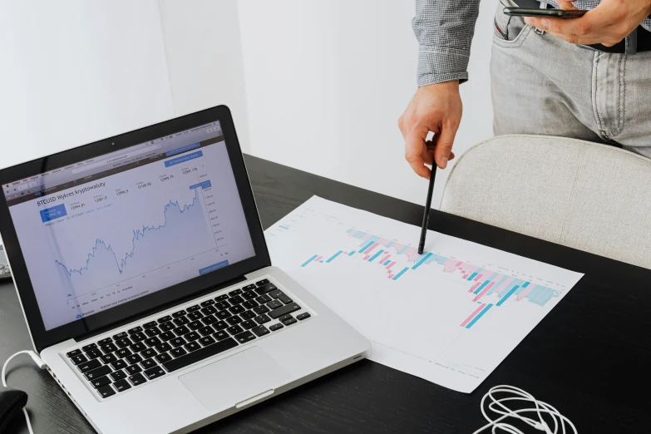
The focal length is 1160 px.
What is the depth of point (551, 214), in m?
1.663
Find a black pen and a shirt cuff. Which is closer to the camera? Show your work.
Black pen: pixel (427, 209), depth ≈ 156.6 cm
Shirt cuff: pixel (441, 66), depth ≈ 175.0 cm
Compare the depths: 156.6 < 175.0
Closer to the camera: black pen
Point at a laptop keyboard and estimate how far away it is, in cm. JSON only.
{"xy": [185, 337], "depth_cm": 136.7}
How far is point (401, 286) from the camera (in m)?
1.485
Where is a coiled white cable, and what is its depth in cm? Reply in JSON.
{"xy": [516, 413], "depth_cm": 127.2}
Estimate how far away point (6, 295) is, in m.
1.511
